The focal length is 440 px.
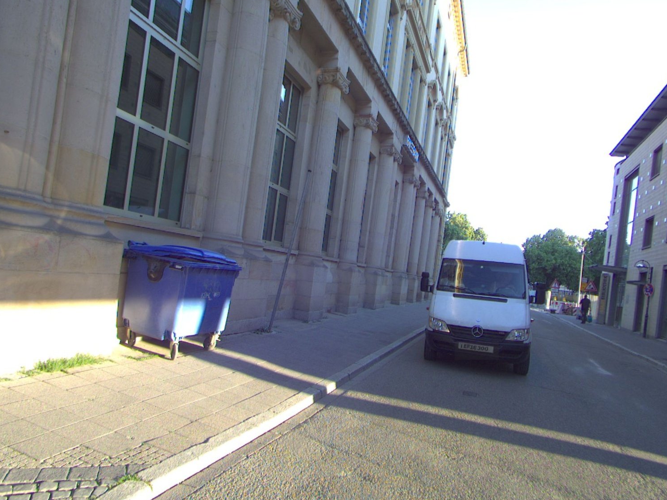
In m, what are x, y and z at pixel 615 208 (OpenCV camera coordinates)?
(21.14, -2.95, 33.04)

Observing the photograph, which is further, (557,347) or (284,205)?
(557,347)

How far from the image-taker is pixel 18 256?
4023mm

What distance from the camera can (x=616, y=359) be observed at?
12.4m

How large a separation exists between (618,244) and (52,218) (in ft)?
107

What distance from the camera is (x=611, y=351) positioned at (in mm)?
14635

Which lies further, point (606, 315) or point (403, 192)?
point (606, 315)

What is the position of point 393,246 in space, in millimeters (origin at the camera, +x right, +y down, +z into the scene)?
(2795, -158, 20517)

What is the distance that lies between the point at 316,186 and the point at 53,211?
6.88 meters

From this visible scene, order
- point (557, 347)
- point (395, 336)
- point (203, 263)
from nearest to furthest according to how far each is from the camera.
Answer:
point (203, 263) < point (395, 336) < point (557, 347)

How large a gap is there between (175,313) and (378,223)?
11766 millimetres

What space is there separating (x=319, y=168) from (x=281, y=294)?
3142 mm

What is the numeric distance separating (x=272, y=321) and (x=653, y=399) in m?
6.82

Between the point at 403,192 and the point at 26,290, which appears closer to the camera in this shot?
the point at 26,290

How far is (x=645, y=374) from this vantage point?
10412mm

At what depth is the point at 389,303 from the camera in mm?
19920

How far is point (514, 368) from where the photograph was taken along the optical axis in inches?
338

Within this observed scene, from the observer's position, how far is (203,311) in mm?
5710

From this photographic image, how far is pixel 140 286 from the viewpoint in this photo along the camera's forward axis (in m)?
5.55

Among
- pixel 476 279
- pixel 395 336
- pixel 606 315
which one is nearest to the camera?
pixel 476 279

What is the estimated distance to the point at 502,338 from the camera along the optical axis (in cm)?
750

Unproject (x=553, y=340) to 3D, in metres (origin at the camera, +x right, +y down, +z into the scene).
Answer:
(7.61, 3.01, 15.12)

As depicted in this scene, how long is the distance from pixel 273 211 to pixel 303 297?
7.40 feet
